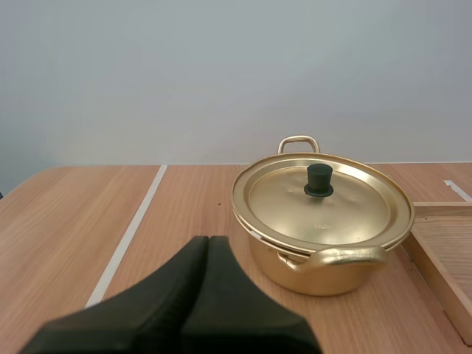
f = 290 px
Does the black knob have a width larger than 4.3 cm?
Options: Yes | No
No
Give me the depth of the table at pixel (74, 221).
Options: 36.6 cm | 77.3 cm | 163.5 cm | 17.3 cm
36.6 cm
Of the black knob and the pot, which has the smaller depth?
Options: the black knob | the pot
the pot
Could you tell me how long the black knob is in the real world?
Options: 3.2 cm | 0.9 cm | 1.7 cm
3.2 cm
